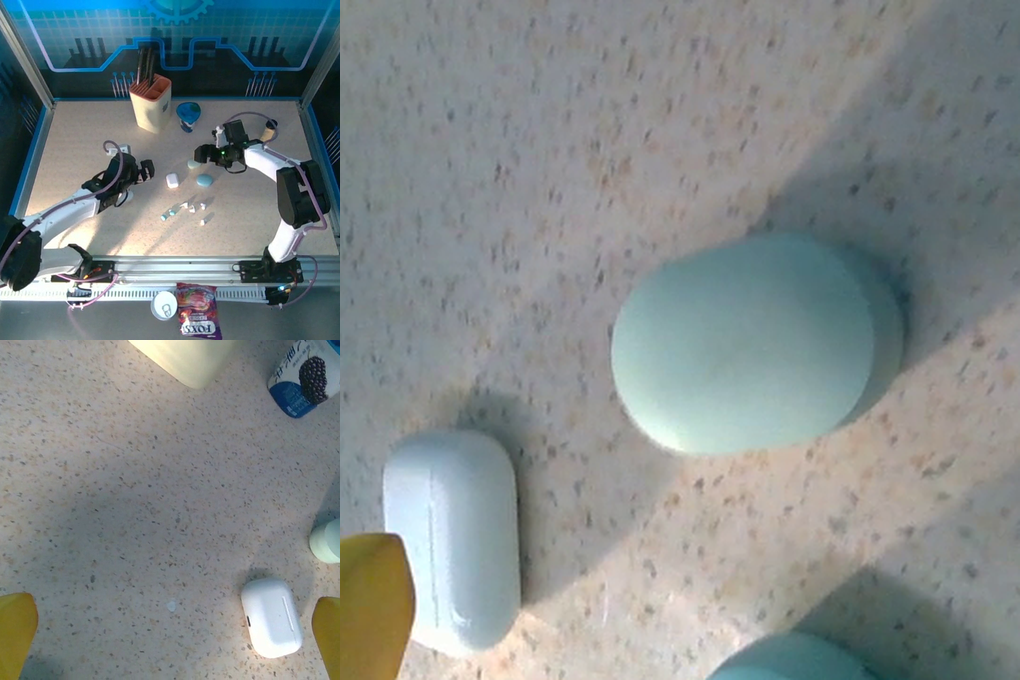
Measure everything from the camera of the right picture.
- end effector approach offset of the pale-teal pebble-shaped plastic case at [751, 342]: 5.2 cm
